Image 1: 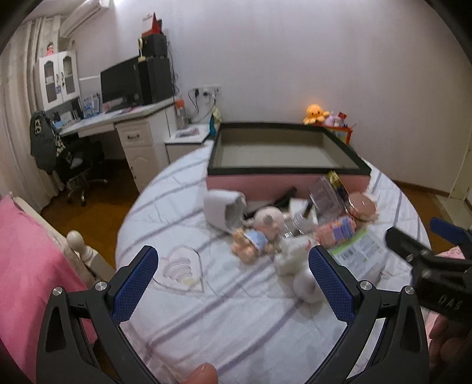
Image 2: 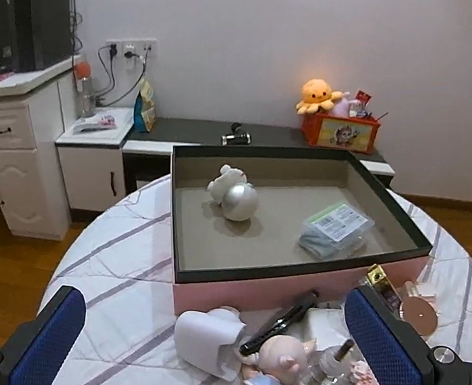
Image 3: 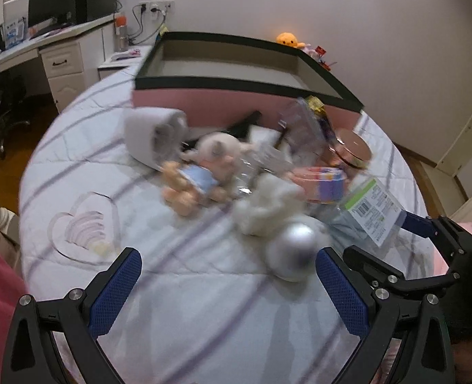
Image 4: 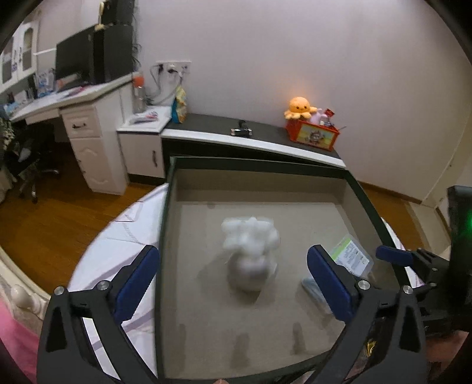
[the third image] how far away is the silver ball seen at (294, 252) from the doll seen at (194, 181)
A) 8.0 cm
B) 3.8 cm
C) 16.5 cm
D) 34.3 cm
A)
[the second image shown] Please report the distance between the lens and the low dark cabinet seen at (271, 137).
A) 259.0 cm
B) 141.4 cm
B)
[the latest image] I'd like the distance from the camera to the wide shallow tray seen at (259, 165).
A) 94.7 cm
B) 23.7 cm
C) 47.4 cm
B)
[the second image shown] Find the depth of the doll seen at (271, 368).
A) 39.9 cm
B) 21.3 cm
B)
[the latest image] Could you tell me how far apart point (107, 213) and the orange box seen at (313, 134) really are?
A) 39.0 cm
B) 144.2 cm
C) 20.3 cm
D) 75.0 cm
B)
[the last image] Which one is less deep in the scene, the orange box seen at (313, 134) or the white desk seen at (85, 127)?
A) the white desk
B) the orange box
A)
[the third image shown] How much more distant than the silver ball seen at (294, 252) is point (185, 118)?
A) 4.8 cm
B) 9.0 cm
B)
